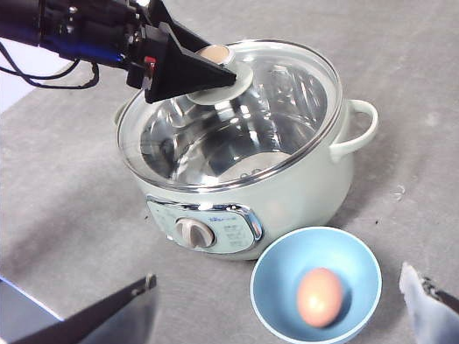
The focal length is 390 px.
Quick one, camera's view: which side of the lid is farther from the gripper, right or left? left
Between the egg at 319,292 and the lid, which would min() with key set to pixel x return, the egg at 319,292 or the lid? the lid
